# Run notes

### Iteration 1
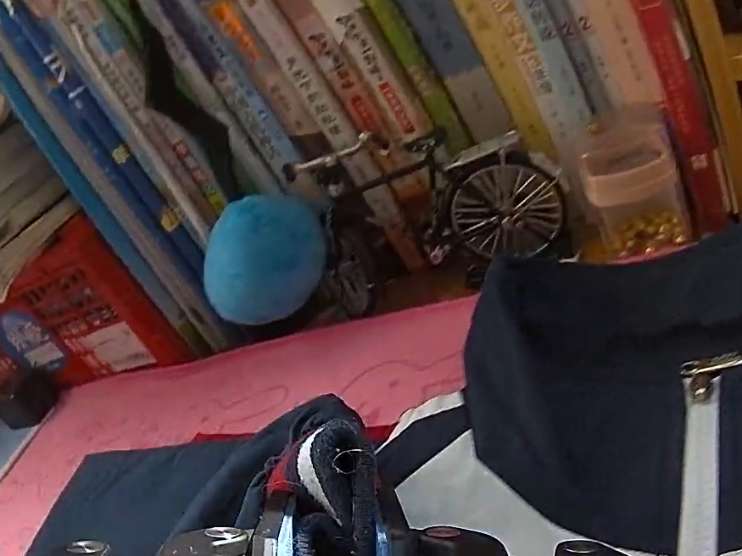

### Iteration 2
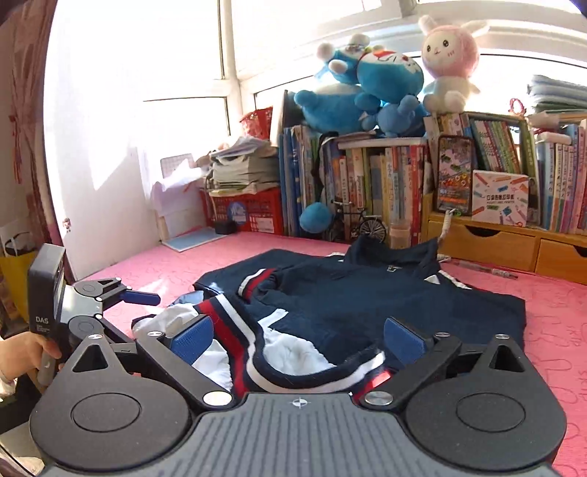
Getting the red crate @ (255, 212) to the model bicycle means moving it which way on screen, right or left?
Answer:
right
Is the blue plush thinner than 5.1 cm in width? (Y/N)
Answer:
N
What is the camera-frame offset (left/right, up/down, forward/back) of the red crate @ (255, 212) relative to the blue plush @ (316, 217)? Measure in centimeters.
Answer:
left by 16.9; up by 3.4; forward by 14.5
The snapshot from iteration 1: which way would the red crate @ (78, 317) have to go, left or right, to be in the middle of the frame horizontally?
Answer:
right
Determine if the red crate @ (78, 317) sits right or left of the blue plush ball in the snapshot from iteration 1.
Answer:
left
